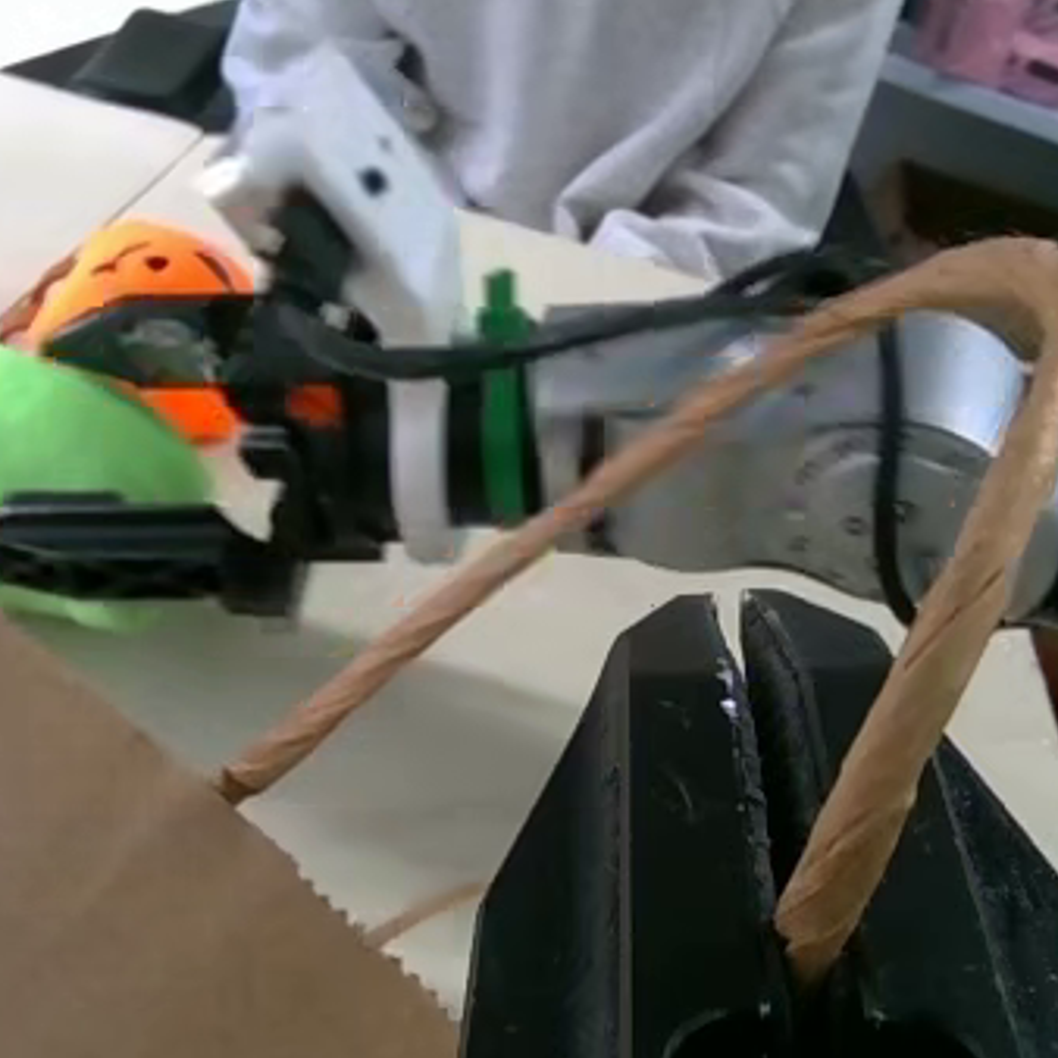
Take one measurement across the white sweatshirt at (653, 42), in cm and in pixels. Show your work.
Real size ~ 47.1 cm
Opposite edges: (233, 42), (884, 42)
Apparent size = 884 - 233 = 651 px
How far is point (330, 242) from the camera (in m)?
0.281
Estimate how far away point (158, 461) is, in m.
0.339
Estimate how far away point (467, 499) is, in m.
0.300
